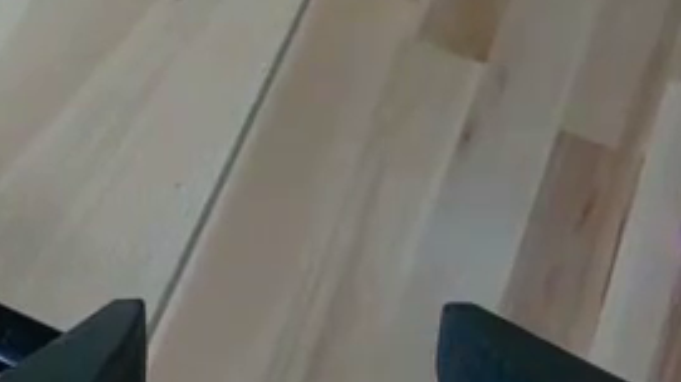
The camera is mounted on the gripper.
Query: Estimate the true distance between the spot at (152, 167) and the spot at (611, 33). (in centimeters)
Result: 29.4 cm.
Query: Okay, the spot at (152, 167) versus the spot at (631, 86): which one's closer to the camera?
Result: The spot at (152, 167).
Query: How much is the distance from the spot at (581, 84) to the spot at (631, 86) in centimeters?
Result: 2.5 cm.
